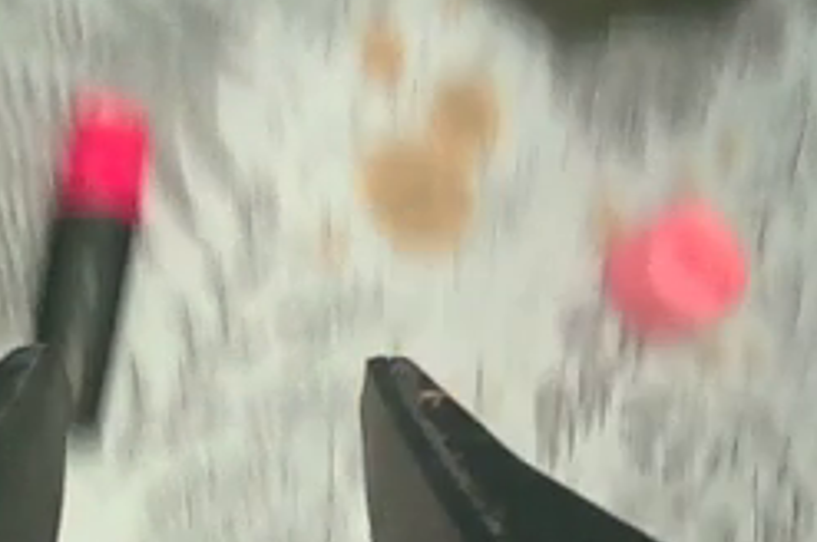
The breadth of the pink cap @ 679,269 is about 0.049 meters.
